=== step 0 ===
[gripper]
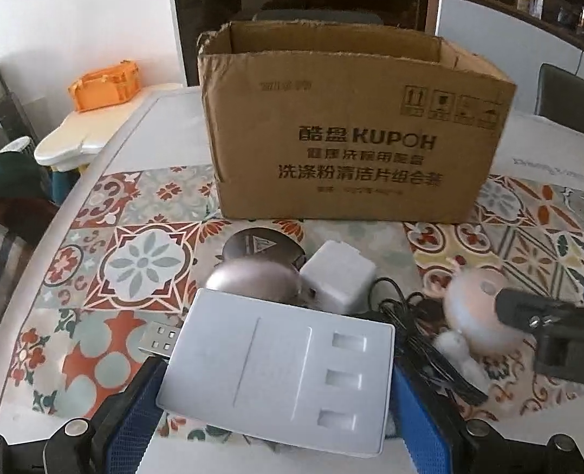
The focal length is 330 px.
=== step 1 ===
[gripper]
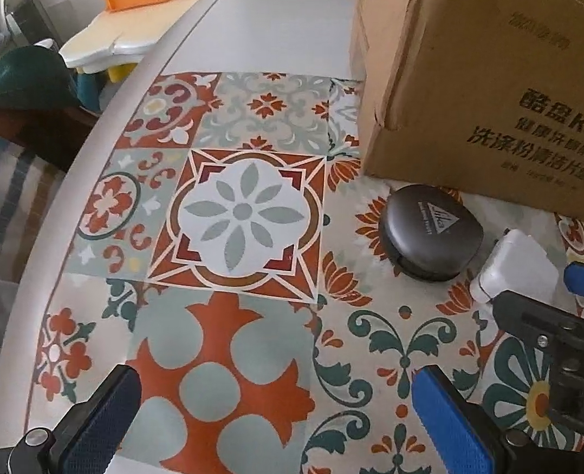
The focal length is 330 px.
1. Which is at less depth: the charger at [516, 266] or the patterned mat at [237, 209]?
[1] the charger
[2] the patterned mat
[1]
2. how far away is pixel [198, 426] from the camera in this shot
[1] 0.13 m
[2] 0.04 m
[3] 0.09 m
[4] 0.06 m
[1]
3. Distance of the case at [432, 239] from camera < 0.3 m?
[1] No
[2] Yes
[2]
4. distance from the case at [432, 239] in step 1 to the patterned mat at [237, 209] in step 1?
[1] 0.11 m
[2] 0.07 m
[1]
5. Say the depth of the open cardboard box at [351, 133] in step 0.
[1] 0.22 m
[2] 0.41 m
[1]
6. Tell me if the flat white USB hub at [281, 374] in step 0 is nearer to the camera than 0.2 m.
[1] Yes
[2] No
[1]
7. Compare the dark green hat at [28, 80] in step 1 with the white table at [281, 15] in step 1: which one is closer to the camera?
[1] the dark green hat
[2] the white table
[1]
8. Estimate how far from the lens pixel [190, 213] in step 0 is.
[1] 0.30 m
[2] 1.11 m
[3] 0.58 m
[1]
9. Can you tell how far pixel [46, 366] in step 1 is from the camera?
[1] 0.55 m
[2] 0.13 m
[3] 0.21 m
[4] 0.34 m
[2]
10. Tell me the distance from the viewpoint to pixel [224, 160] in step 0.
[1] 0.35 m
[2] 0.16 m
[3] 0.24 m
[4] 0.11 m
[3]
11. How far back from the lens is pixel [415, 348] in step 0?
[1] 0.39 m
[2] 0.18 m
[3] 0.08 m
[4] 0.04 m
[2]
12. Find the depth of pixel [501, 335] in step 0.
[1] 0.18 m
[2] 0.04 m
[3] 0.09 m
[1]
